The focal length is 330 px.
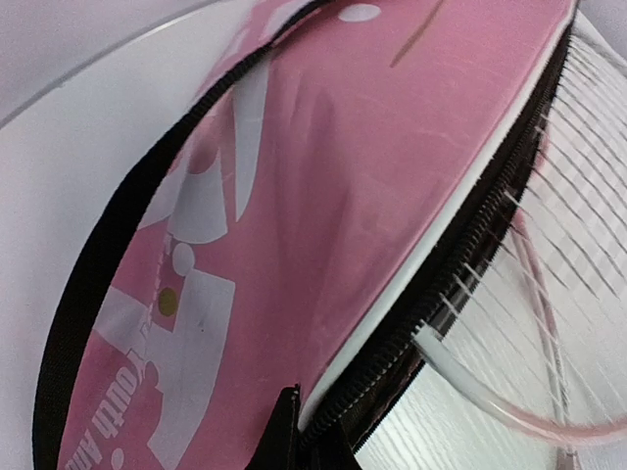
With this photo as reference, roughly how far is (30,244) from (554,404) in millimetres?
392

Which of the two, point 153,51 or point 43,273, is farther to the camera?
point 153,51

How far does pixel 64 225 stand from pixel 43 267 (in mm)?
32

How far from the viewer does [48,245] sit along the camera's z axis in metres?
0.178

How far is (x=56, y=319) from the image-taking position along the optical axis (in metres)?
0.165

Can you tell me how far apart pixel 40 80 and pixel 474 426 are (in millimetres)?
433

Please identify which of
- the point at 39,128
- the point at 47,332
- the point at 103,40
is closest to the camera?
the point at 47,332

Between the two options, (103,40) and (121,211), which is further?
(103,40)

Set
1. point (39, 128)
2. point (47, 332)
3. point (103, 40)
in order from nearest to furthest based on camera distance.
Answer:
1. point (47, 332)
2. point (39, 128)
3. point (103, 40)

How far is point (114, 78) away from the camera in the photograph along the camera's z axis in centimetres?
21.2

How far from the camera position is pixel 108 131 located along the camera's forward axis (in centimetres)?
19.9

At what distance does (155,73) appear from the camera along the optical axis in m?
0.213

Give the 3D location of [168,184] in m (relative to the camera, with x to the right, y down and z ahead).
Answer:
(-0.082, -0.027, 0.191)

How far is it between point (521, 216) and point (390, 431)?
170mm

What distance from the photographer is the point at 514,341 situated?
18.3 cm

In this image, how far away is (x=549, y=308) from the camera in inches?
7.48

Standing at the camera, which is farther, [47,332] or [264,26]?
[264,26]

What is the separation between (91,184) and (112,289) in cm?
7.3

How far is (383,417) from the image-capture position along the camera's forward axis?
16.8 cm

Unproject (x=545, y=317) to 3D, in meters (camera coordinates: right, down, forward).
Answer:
(0.171, 0.063, 0.188)

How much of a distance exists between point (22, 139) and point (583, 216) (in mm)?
464

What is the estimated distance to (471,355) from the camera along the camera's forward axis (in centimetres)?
18.0

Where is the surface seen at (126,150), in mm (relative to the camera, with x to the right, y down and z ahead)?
(-117, -52, 196)
